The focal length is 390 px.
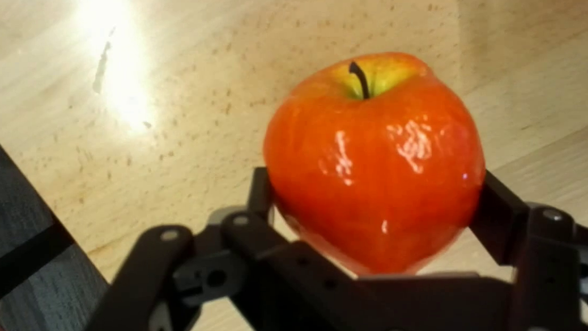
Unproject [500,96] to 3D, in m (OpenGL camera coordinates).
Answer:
(0.104, 0.035, -0.194)

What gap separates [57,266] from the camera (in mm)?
1259

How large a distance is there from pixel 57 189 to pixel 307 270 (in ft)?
0.675

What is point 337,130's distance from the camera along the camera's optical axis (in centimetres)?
13.2

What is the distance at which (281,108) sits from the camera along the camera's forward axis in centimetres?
15.5

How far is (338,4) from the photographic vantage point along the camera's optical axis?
0.194 meters

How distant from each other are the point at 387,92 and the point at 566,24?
0.113 metres

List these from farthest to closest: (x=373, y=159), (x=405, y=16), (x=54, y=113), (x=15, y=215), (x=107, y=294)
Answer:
1. (x=15, y=215)
2. (x=54, y=113)
3. (x=405, y=16)
4. (x=373, y=159)
5. (x=107, y=294)

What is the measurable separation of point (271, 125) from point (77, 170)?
141mm

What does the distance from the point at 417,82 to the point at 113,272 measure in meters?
0.207

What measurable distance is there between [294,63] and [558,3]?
129 mm

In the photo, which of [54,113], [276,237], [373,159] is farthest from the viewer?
[54,113]

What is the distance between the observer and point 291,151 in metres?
0.140

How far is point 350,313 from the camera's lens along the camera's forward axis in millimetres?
72

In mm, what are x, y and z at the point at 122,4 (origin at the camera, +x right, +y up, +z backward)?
(-89, 83, -207)

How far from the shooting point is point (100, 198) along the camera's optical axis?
0.234m

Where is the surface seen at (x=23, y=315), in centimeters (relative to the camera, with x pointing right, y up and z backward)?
(-89.2, -49.8, -132.5)

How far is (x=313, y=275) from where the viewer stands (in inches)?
3.38

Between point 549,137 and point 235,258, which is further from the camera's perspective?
point 549,137

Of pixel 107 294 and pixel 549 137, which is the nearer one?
pixel 107 294

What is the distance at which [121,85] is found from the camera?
21.7 cm

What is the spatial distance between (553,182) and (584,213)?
24mm
